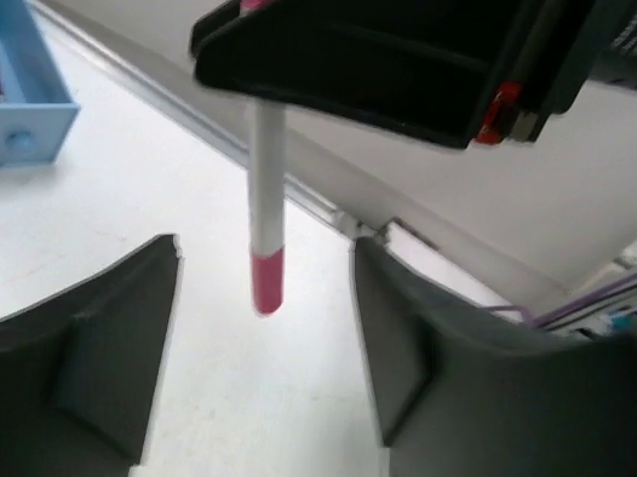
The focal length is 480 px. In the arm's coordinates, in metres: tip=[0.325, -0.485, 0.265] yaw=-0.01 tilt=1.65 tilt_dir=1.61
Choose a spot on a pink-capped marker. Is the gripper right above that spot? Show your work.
Pink-capped marker: pixel (269, 120)
Spot straight below the gripper: (56, 449)
Gap right in the image ~ -0.015 m, ignoring height (the point only appears right of the landing spot because of the viewpoint)
Gap up in the image ~ 0.022 m
Image right, in the arm's axes = (cos(yaw), sin(yaw)) = (cos(-0.01), sin(-0.01)) = (1.000, -0.010)
Image up, in the arm's axes = (-sin(yaw), cos(yaw)) = (0.010, 1.000)
Move = gap right * image right + gap up * image up = -0.015 * (1.000, -0.010) + 0.022 * (0.010, 1.000) = (-0.015, 0.022) m
Target = tip + move = (0.325, -0.485) + (-0.015, 0.022) = (0.310, -0.463) m
Length of the move = sqrt((-0.015)**2 + 0.022**2) = 0.027 m
Lined up (within 0.02 m)? 0.027 >= 0.02, so no
